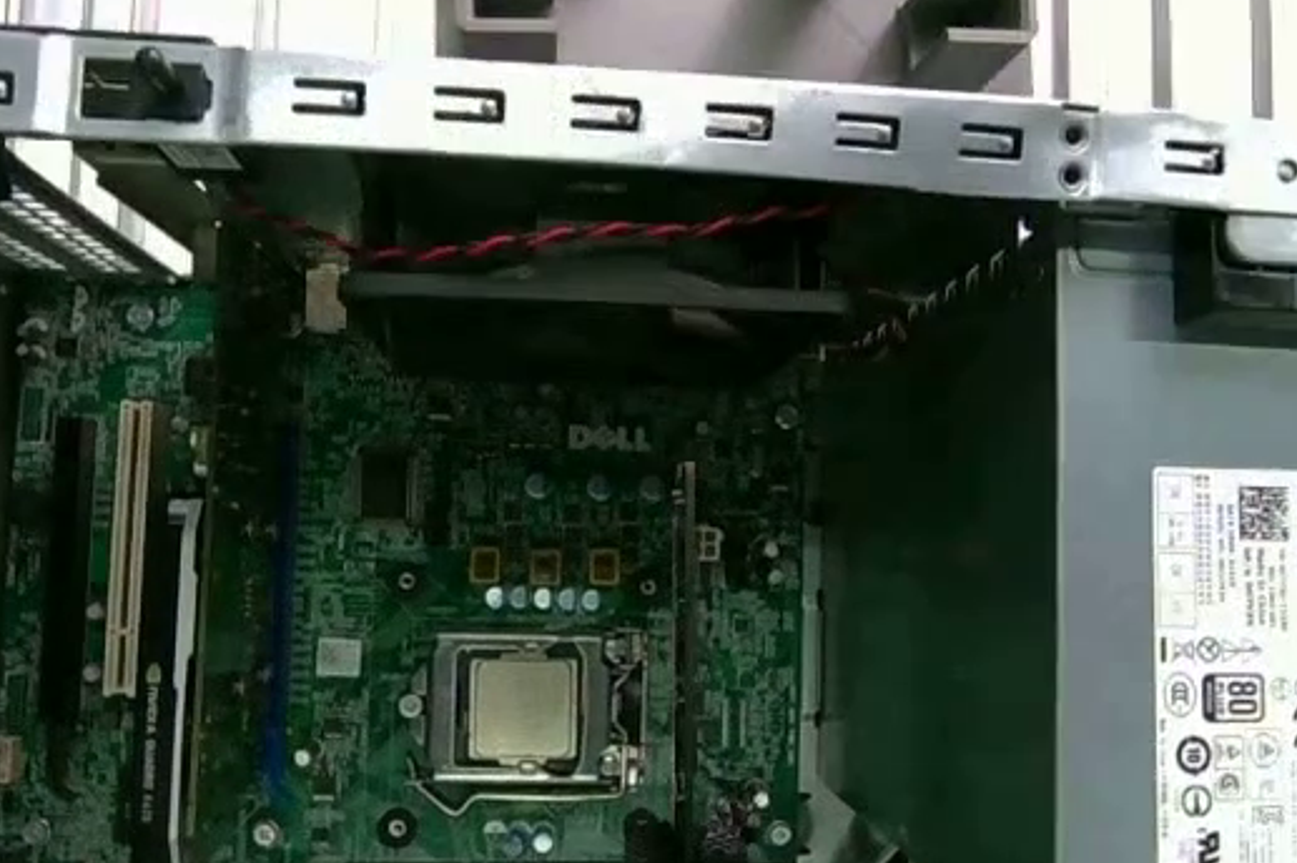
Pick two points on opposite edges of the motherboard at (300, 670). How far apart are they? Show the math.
True span ~ 24.3 cm
Opposite edges: (4, 654), (798, 697)
Apparent span = sqrt((798 - 4)**2 + (697 - 654)**2) = 795 px
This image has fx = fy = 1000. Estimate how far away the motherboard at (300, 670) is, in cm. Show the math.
Depth = focal length * true span / apparent span = 1000 * 24.3 / 795 = 30.6 cm
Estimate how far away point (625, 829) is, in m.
0.31
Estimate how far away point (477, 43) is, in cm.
29.8
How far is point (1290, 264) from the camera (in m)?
0.18
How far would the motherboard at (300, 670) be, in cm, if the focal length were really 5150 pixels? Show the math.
Depth = focal length * true span / apparent span = 5150 * 24.3 / 795 = 157.4 cm
